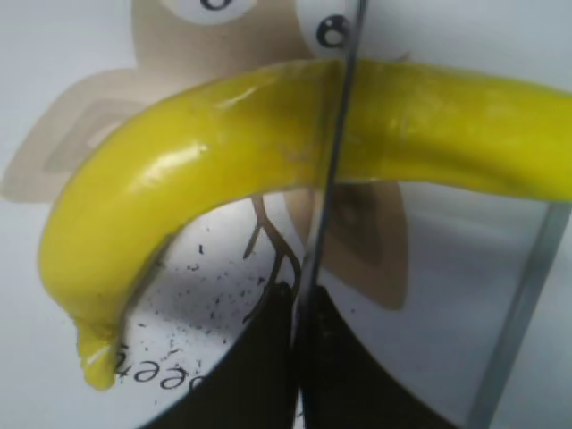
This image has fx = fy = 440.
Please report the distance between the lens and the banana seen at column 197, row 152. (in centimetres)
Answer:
11.1
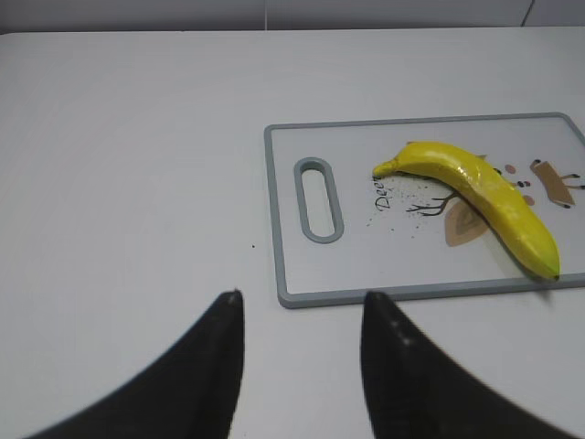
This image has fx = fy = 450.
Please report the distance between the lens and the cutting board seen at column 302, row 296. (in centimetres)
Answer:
38.1
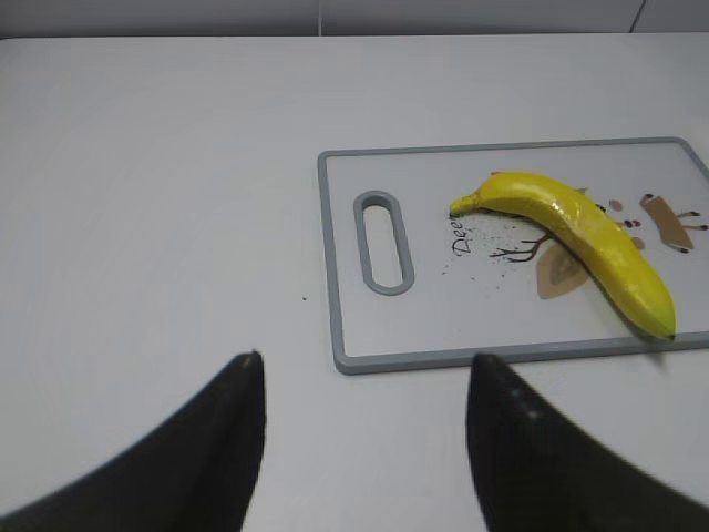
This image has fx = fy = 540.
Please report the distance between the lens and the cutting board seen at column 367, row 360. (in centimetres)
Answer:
37.9
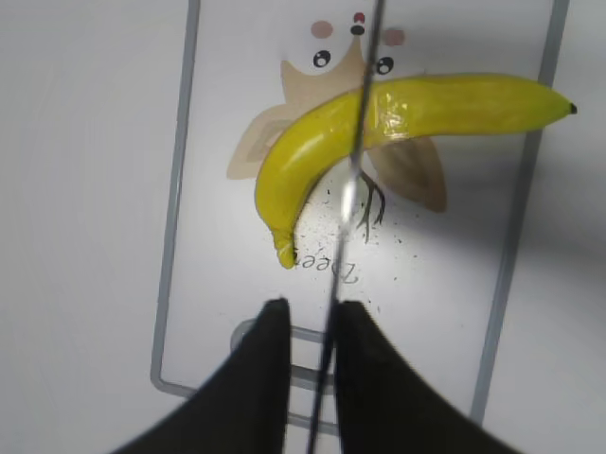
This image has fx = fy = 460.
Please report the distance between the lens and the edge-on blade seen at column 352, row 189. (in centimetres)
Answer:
29.8
